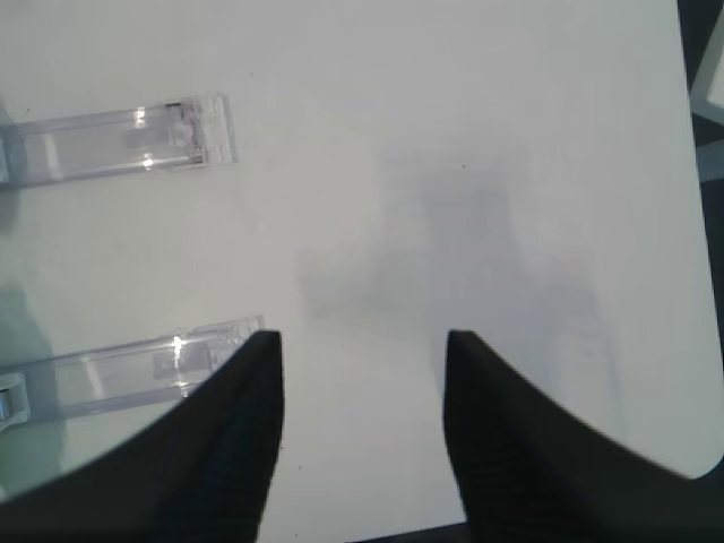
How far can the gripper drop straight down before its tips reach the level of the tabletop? Approx. 19.4 cm.
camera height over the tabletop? Approx. 31.5 cm.
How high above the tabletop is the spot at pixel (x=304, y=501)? Approx. 0.0 cm.
